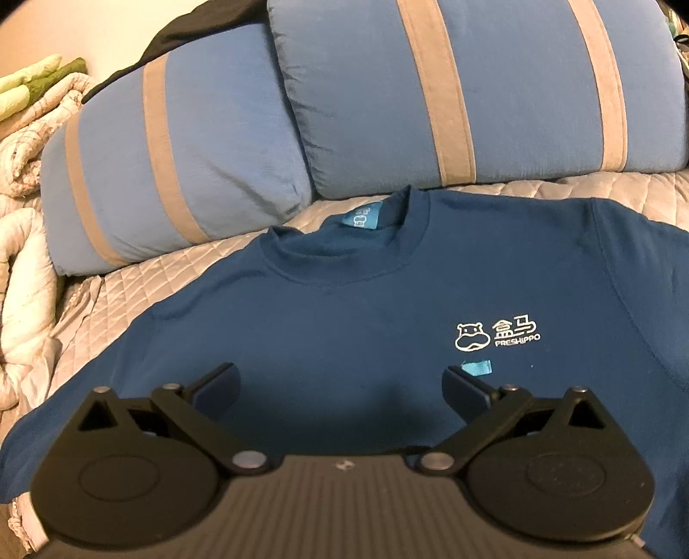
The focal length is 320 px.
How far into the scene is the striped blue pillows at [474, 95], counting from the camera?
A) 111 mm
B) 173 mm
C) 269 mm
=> C)
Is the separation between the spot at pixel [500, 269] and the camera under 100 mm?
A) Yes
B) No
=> B)
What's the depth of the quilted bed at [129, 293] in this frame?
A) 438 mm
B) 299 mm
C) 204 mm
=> A)
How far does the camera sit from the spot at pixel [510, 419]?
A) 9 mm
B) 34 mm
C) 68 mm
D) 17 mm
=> C)
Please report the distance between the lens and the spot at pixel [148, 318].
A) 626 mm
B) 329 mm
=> B)
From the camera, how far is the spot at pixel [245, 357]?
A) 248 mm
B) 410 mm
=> A)
